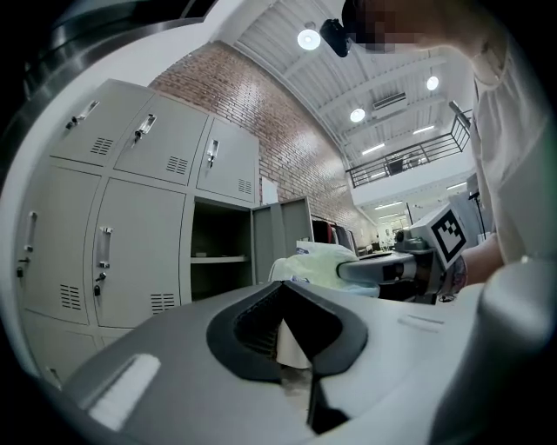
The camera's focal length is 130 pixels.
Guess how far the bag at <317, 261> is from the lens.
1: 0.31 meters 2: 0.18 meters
2
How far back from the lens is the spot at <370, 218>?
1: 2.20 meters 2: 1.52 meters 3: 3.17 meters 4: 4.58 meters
4
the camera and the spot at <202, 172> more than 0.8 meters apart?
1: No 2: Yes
1
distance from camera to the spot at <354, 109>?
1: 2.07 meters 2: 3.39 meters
2
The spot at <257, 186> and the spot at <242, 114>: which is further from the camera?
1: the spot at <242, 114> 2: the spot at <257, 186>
1
